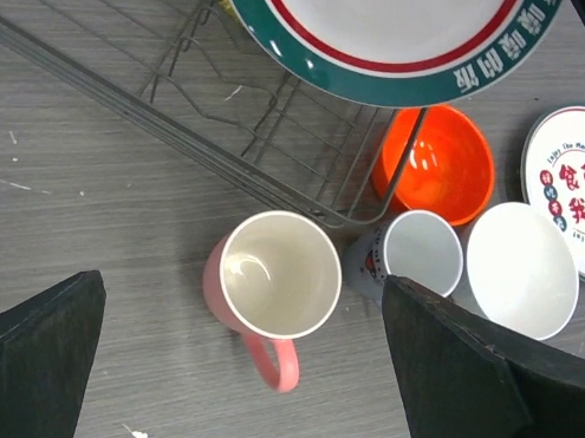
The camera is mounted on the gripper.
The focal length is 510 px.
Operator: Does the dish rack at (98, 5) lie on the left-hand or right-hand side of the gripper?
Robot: Left for the dish rack at (98, 5).
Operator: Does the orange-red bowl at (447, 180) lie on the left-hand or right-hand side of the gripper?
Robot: Right for the orange-red bowl at (447, 180).
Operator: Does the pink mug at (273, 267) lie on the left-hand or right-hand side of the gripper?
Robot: Right for the pink mug at (273, 267).
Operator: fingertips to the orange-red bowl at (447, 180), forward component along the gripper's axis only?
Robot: Close to 9.7 in.
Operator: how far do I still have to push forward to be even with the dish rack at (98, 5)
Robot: About 13.4 in.
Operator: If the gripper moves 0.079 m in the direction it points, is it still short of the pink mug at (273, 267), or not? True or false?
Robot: True
